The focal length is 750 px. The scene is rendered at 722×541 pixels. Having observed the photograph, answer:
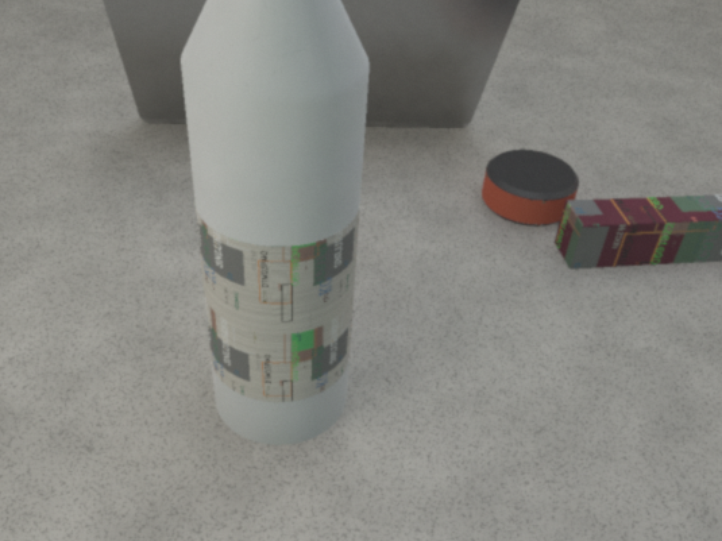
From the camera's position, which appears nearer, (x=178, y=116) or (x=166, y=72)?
(x=166, y=72)

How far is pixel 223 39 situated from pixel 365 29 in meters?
0.37

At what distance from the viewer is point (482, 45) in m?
0.70

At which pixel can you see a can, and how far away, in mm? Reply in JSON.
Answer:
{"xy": [528, 186], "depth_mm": 667}

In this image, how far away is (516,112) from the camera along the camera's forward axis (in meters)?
0.86

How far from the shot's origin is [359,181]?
15.42 inches

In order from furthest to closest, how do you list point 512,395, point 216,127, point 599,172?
point 599,172 → point 512,395 → point 216,127

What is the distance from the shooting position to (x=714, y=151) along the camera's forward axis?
0.81 m

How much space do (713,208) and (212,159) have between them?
1.519 ft

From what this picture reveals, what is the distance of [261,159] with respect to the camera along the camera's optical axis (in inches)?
13.60

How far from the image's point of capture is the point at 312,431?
47.2 centimetres

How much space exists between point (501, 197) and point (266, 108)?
38.2 centimetres

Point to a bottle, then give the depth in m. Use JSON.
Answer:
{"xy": [277, 177], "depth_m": 0.351}

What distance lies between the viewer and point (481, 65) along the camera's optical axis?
2.379ft

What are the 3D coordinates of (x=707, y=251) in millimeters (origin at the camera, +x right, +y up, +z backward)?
(298, 16, -645)

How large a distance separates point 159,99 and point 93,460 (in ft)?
1.35

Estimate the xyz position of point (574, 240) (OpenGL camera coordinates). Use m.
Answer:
(0.176, 0.024, -0.622)

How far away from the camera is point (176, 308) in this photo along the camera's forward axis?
0.57 metres

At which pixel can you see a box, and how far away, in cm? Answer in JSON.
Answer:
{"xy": [663, 230], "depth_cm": 62.1}

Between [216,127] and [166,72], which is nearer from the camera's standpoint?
[216,127]
